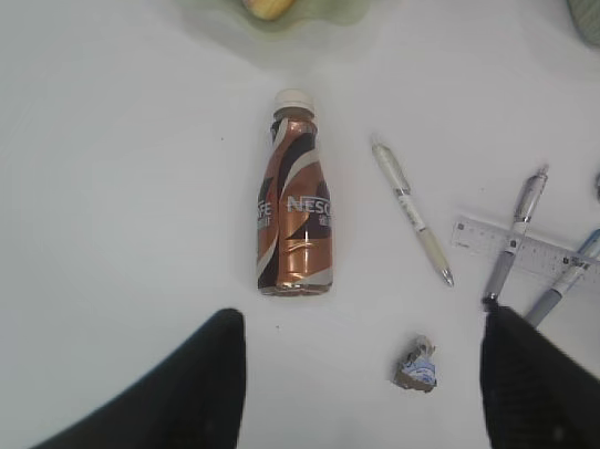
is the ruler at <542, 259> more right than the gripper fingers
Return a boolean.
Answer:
true
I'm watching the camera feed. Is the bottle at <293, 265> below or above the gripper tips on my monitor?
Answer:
above
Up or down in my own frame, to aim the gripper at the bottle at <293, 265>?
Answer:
down
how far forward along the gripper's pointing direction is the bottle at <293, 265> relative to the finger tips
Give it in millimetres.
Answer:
247 millimetres
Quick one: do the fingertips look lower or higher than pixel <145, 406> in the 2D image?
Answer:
higher
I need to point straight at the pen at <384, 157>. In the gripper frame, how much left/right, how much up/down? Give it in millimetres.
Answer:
21 millimetres to the right, 60 millimetres down
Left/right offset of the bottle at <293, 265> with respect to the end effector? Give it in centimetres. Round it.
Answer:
5 centimetres to the left
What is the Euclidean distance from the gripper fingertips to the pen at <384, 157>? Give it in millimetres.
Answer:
361 millimetres
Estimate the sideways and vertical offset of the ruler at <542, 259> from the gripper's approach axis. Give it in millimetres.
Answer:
162 millimetres to the right, 148 millimetres down
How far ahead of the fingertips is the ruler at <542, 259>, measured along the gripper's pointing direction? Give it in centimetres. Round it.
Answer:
34 centimetres
